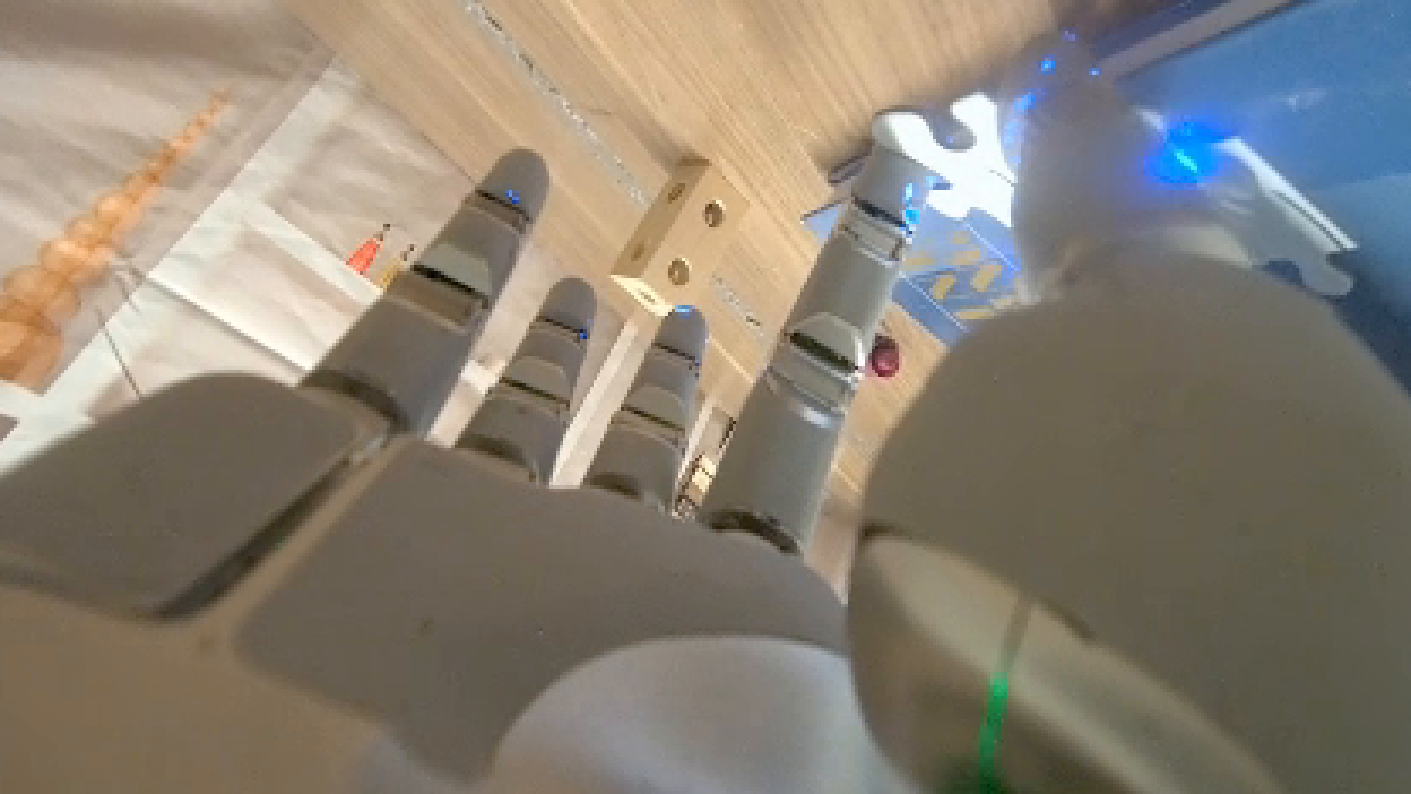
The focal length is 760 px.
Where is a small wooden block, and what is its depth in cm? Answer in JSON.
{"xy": [690, 225], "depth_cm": 33.0}
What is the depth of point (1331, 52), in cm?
11.7
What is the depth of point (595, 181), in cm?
44.2
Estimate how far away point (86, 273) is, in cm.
45.4
